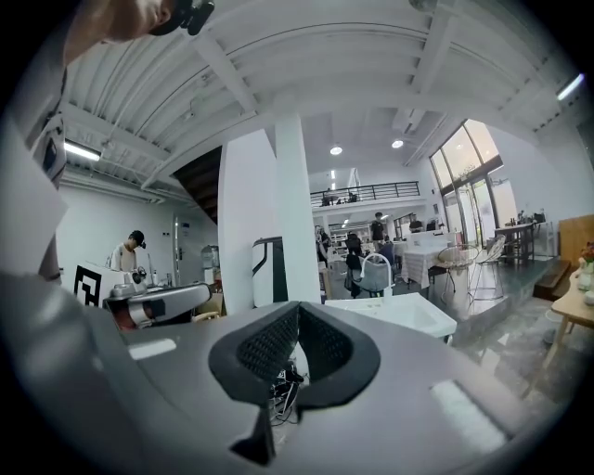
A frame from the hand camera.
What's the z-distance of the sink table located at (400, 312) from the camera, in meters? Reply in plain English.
The distance between the lens and the sink table located at (400, 312) is 0.752 meters.
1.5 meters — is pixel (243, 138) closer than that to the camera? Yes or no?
No.
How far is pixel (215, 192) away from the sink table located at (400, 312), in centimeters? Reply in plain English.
The distance of pixel (215, 192) from the sink table located at (400, 312) is about 300.9 centimeters.
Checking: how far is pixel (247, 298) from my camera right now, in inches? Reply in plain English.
From the viewpoint of this photo, pixel (247, 298) is 63.9 inches away.
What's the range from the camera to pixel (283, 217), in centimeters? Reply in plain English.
The distance between the lens and pixel (283, 217) is 102.6 centimeters.
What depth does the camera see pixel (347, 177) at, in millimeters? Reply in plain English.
The z-distance from the camera to pixel (347, 177) is 6956 millimeters.
